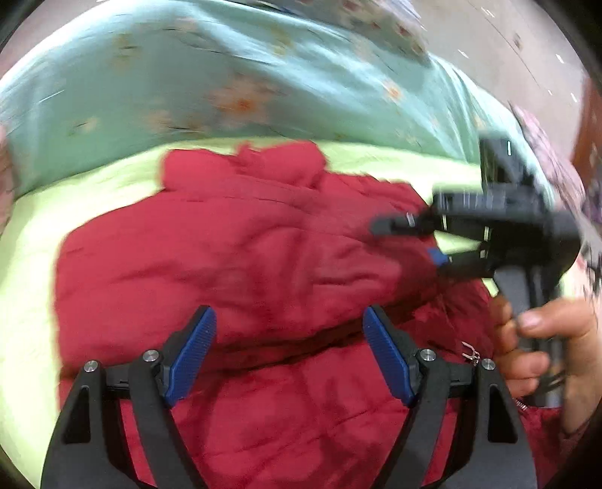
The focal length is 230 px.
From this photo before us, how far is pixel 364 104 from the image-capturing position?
1.263 ft

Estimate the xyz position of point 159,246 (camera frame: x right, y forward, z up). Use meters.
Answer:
(-0.098, 0.156, -0.001)

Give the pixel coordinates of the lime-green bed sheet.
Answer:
[30,233]

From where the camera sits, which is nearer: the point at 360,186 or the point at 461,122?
the point at 360,186

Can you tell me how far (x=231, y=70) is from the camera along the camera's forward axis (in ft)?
0.93

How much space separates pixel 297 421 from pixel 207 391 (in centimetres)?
6.9

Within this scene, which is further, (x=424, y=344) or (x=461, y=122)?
(x=461, y=122)

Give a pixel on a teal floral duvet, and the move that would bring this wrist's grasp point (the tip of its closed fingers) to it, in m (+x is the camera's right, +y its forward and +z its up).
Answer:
(226, 83), offset (-0.102, 0.170, 0.299)

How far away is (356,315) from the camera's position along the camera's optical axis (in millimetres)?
167

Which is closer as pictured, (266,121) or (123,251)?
(123,251)

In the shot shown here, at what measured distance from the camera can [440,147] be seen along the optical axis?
49.5 centimetres

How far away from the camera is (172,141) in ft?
1.14

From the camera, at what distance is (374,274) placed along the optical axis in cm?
17.2

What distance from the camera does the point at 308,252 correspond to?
0.18 meters

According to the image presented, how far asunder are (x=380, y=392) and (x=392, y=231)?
128 millimetres

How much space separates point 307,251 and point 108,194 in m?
0.35

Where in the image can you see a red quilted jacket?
(241, 248)

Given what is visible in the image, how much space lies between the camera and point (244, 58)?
0.898 ft

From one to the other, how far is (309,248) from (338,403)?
12.4cm

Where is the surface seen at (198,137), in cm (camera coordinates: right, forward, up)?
(-16.2, 36.0, 19.3)
